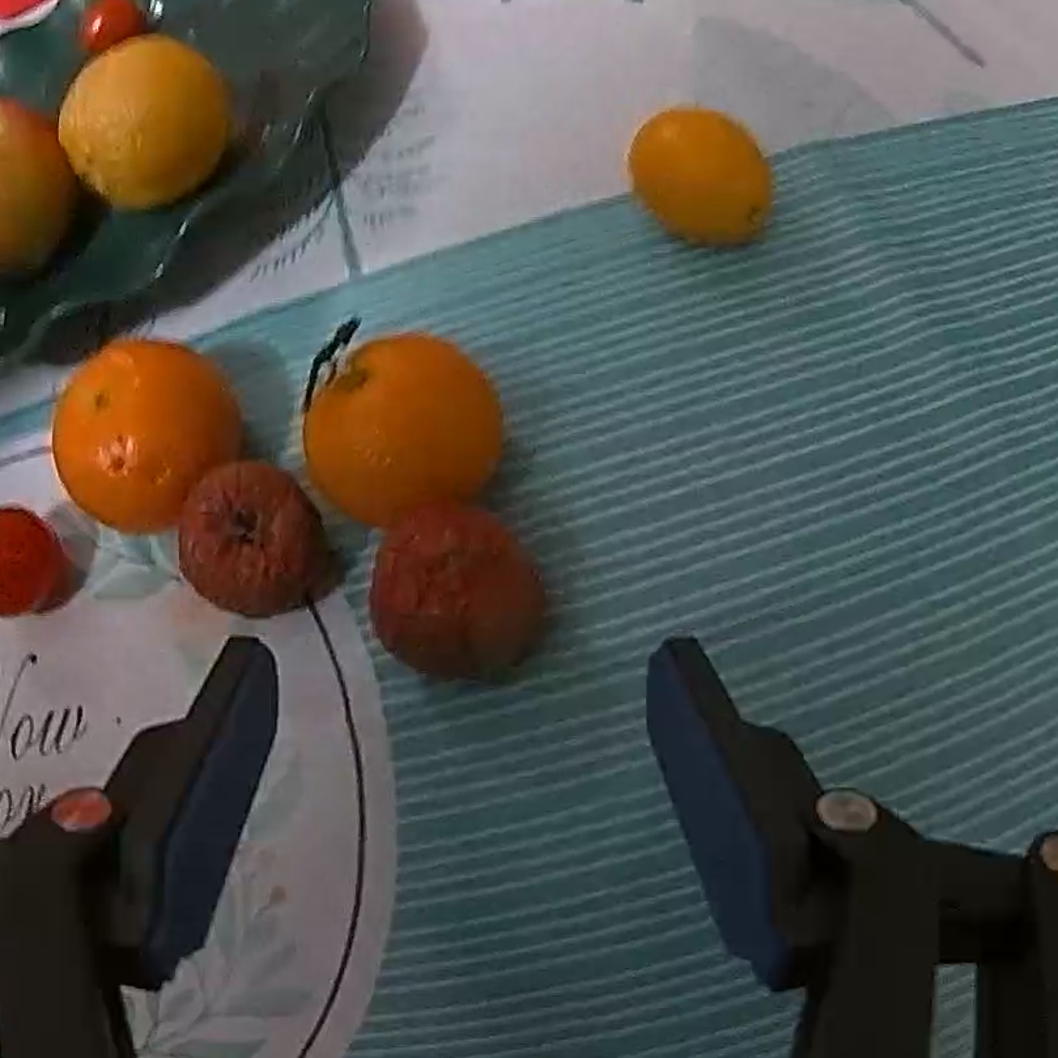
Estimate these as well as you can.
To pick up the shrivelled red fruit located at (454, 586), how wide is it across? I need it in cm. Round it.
My estimate is 3 centimeters.
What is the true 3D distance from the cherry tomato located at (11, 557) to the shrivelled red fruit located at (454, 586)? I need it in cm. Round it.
I get 11 centimeters.
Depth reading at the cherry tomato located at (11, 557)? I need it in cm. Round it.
It's 17 centimeters away.
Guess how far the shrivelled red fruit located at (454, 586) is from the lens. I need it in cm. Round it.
Approximately 13 centimeters.
